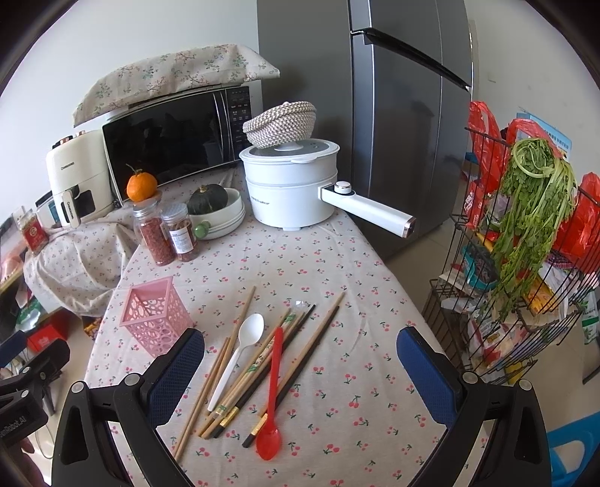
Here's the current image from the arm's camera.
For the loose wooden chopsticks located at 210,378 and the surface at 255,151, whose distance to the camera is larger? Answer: the surface at 255,151
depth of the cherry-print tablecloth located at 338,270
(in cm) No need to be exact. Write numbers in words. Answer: forty-three centimetres
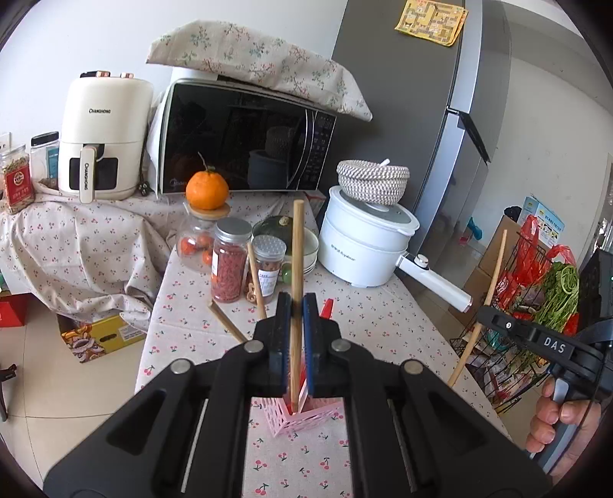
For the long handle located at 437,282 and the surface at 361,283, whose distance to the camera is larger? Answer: the surface at 361,283
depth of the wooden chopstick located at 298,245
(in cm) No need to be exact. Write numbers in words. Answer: fourteen centimetres
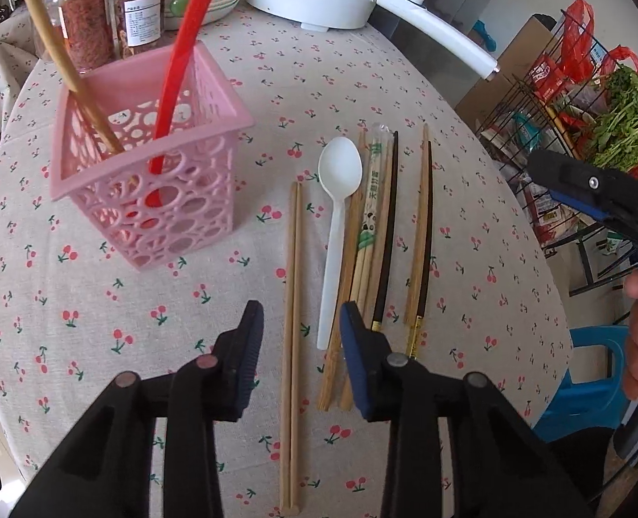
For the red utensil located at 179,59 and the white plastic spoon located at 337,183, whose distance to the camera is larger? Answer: the white plastic spoon
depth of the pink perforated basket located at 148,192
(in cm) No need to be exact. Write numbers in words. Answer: nine centimetres
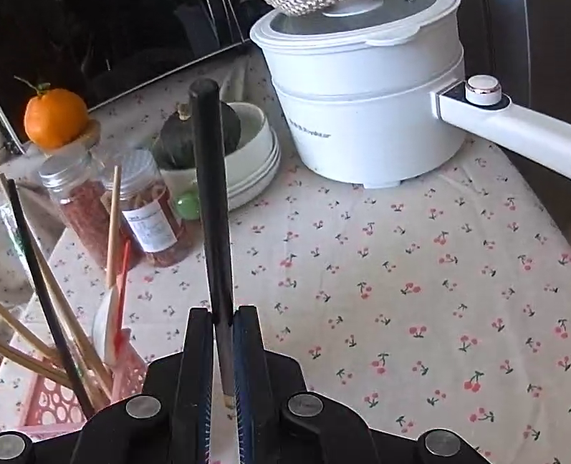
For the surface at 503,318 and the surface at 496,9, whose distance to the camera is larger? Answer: the surface at 496,9
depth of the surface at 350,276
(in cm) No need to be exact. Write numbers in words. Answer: forty centimetres
